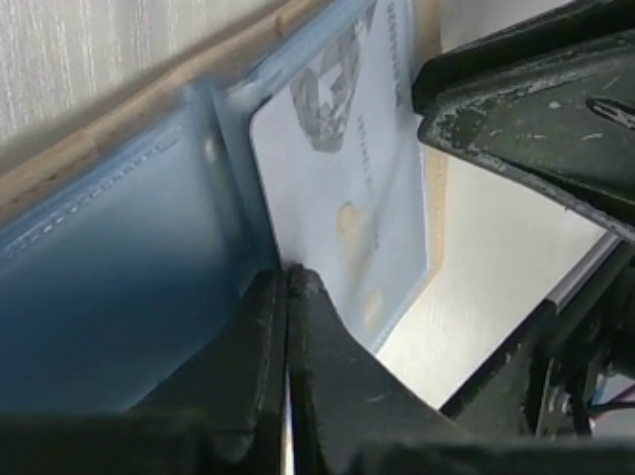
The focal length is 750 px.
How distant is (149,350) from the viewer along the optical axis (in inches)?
5.17

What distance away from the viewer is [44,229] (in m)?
0.106

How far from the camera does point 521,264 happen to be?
0.989 ft

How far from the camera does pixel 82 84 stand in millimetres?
106

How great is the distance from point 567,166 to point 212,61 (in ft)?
0.291

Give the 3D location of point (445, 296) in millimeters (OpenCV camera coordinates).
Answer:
(41, 19, 245)

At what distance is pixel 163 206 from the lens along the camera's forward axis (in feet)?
0.406

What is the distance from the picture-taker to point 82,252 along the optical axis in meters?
0.112

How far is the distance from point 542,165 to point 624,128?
0.019 meters

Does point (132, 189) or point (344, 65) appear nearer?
point (132, 189)

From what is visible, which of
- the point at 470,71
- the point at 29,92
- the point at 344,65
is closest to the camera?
the point at 29,92

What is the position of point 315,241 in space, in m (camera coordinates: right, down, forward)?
(-0.001, 0.001, 0.159)

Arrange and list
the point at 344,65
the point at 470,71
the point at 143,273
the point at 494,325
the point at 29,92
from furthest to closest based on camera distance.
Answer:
the point at 494,325, the point at 470,71, the point at 344,65, the point at 143,273, the point at 29,92

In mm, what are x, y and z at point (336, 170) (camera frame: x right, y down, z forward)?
(4, -14, 158)

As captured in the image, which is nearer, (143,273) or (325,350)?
(325,350)

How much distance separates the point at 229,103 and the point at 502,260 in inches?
6.98

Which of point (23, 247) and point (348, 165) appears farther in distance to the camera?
point (348, 165)

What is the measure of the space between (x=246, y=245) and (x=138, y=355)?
30 mm

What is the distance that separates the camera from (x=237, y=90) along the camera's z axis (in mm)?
128

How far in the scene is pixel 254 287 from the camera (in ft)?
0.432

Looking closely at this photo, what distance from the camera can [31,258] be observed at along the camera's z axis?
0.105 m

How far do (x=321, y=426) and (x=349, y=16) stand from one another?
0.094m

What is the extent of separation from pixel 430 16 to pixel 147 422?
0.158 m
